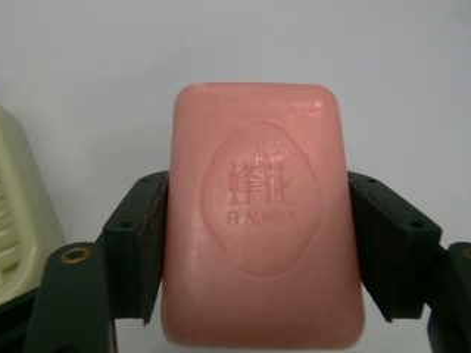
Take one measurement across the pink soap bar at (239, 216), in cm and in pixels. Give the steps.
Physical size ≈ 4.5 cm
Endpoints: (168, 216), (351, 216)
Size in the image = 351 - 168 = 183 px
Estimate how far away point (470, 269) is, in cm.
5.8
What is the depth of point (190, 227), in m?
0.074
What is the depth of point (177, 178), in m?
0.079
